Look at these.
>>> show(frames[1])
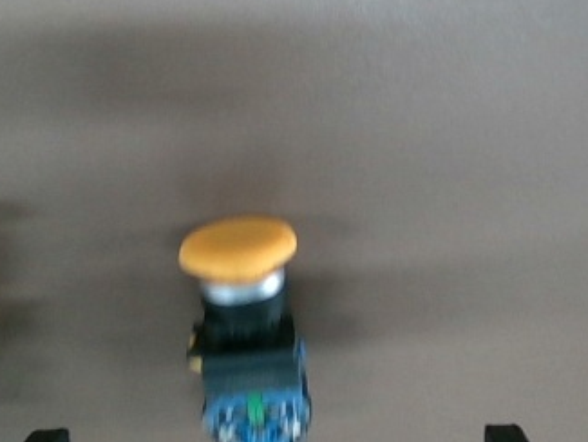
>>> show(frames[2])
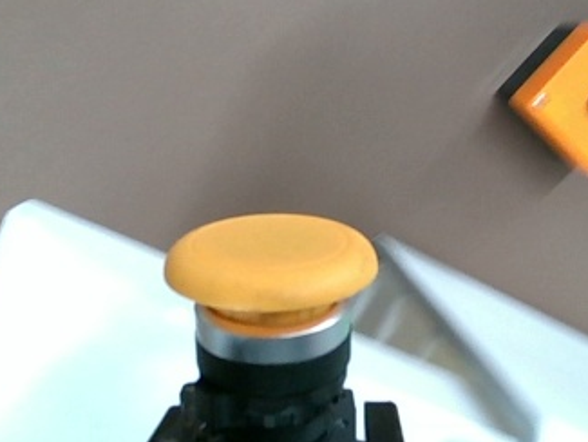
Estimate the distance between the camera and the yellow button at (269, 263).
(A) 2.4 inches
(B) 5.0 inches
B
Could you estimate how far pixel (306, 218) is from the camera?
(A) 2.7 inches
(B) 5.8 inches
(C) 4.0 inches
B
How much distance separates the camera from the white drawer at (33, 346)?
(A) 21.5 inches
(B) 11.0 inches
B
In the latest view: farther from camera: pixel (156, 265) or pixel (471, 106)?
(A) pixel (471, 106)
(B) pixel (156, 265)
A
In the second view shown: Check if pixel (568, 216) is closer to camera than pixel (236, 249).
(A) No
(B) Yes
A
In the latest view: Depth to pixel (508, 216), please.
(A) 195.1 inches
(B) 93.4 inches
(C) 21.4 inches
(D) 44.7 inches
C
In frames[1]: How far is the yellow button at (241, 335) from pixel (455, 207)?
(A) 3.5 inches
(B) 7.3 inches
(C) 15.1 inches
A
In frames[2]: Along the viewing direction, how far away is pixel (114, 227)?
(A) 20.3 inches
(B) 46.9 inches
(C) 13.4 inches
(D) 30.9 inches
A
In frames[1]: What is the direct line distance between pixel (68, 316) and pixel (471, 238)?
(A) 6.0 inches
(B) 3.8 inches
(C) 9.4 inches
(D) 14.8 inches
A
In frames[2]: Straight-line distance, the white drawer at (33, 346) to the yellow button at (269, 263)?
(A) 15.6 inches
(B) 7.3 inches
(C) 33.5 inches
B
